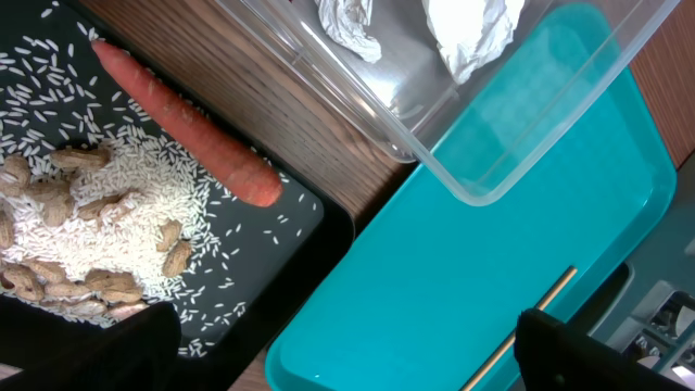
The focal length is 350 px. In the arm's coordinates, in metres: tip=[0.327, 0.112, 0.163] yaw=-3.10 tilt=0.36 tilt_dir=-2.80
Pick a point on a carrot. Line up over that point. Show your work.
Carrot: at (225, 156)
Going straight down, the gripper lands at: (270, 176)
Error right in the image ≈ -0.025 m
Error up in the image ≈ 0.013 m
Image right, in the arm's axes = (cos(yaw), sin(yaw)) = (cos(-3.10), sin(-3.10)) = (-0.999, -0.042)
Image up, in the arm's axes = (-sin(yaw), cos(yaw)) = (0.042, -0.999)
Move = error right × image right + error up × image up = -0.025 × (-0.999, -0.042) + 0.013 × (0.042, -0.999) = (0.026, -0.012) m
Goal = tip + move = (0.327, 0.112) + (0.026, -0.012) = (0.353, 0.100) m
Distance to move = √(0.026² + (-0.012)²) = 0.029 m
Lined up already (within 0.02 m)? 0.029 ≥ 0.02, so no
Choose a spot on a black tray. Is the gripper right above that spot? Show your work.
Black tray: at (37, 335)
Going straight down, the gripper lands at: (270, 176)
Error right in the image ≈ -0.152 m
Error up in the image ≈ -0.099 m
Image right, in the arm's axes = (cos(yaw), sin(yaw)) = (cos(-3.10), sin(-3.10)) = (-0.999, -0.042)
Image up, in the arm's axes = (-sin(yaw), cos(yaw)) = (0.042, -0.999)
Move = error right × image right + error up × image up = -0.152 × (-0.999, -0.042) + (-0.099) × (0.042, -0.999) = (0.148, 0.105) m
Goal = tip + move = (0.327, 0.112) + (0.148, 0.105) = (0.475, 0.217) m
Distance to move = √(0.148² + 0.105²) = 0.181 m
Lined up (within 0.02 m)? 0.181 ≥ 0.02, so no
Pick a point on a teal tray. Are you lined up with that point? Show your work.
Teal tray: at (402, 324)
Going straight down, the gripper lands at: (270, 176)
Error right in the image ≈ 0.118 m
Error up in the image ≈ -0.168 m
Image right, in the arm's axes = (cos(yaw), sin(yaw)) = (cos(-3.10), sin(-3.10)) = (-0.999, -0.042)
Image up, in the arm's axes = (-sin(yaw), cos(yaw)) = (0.042, -0.999)
Move = error right × image right + error up × image up = 0.118 × (-0.999, -0.042) + (-0.168) × (0.042, -0.999) = (-0.125, 0.163) m
Goal = tip + move = (0.327, 0.112) + (-0.125, 0.163) = (0.202, 0.275) m
Distance to move = √((-0.125)² + 0.163²) = 0.205 m
Lined up (within 0.02 m)? 0.205 ≥ 0.02, so no
